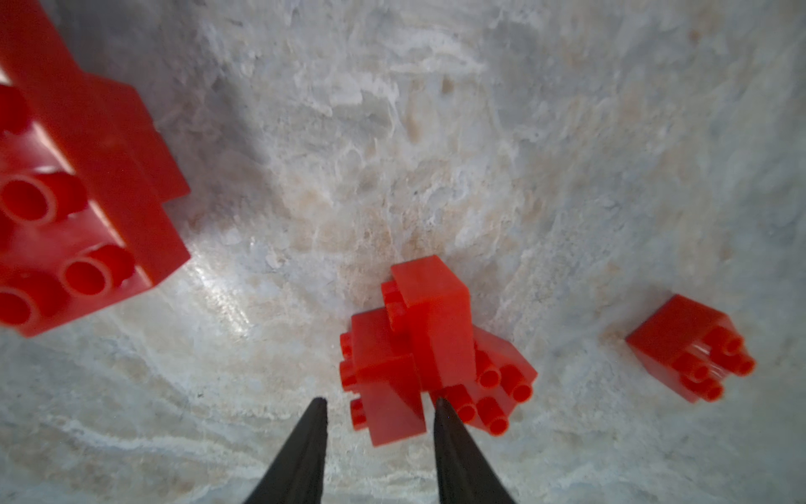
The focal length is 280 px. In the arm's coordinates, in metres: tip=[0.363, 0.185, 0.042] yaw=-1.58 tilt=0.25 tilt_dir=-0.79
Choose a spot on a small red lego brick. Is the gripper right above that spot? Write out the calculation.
Small red lego brick: pixel (426, 298)
Spot straight below the gripper: (388, 413)
Error right in the image: about 0.011 m
Error up in the image: about 0.040 m
Image right, in the arm's axes = (cos(yaw), sin(yaw)) = (cos(-1.58), sin(-1.58)) = (-0.009, -1.000)
Image up, in the arm's axes = (-sin(yaw), cos(yaw)) = (1.000, -0.009)
Move = error right * image right + error up * image up = 0.011 * (-0.009, -1.000) + 0.040 * (1.000, -0.009) = (0.040, -0.011) m
New position = tip + move = (0.363, 0.185) + (0.040, -0.011) = (0.403, 0.174) m
Distance to move = sqrt(0.040^2 + (-0.011)^2) = 0.041 m
Lined up (within 0.02 m)? 0.041 >= 0.02, so no
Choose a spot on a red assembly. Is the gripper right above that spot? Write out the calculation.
Red assembly: pixel (415, 347)
Spot straight below the gripper: (388, 413)
Error right in the image: about 0.008 m
Error up in the image: about 0.024 m
Image right, in the arm's axes = (cos(yaw), sin(yaw)) = (cos(-1.58), sin(-1.58)) = (-0.009, -1.000)
Image up, in the arm's axes = (-sin(yaw), cos(yaw)) = (1.000, -0.009)
Move = error right * image right + error up * image up = 0.008 * (-0.009, -1.000) + 0.024 * (1.000, -0.009) = (0.024, -0.008) m
New position = tip + move = (0.363, 0.185) + (0.024, -0.008) = (0.387, 0.177) m
Distance to move = sqrt(0.024^2 + (-0.008)^2) = 0.025 m
Lined up (within 0.02 m)? 0.025 >= 0.02, so no
